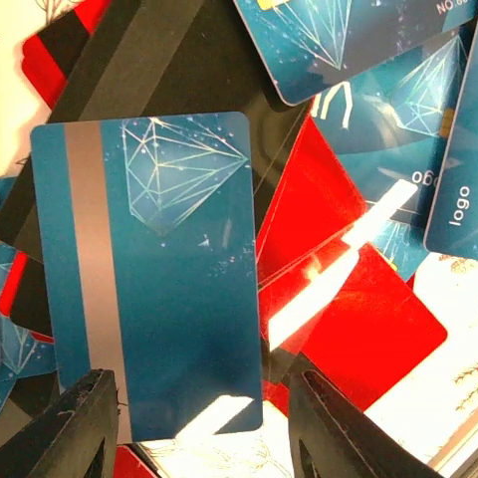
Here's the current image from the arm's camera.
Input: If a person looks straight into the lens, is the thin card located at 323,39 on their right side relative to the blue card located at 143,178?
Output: No.
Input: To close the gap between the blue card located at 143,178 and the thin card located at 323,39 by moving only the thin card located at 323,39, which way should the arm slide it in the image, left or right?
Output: Left.
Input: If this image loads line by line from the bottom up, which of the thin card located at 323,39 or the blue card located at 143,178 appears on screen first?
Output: The blue card.
